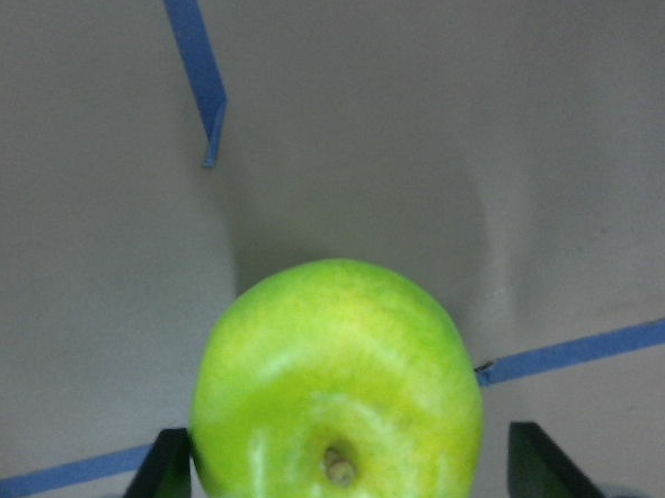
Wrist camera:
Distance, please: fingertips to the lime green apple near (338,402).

4.1 cm

